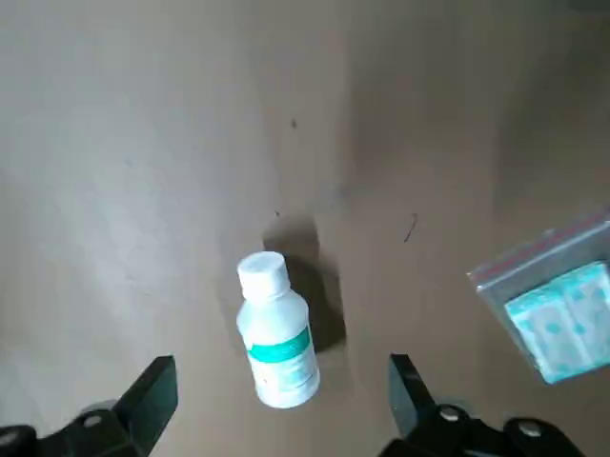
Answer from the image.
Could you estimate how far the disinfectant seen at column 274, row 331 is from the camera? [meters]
0.223m.
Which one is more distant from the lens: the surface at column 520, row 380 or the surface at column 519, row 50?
The surface at column 520, row 380.
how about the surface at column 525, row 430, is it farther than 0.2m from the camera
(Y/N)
N.
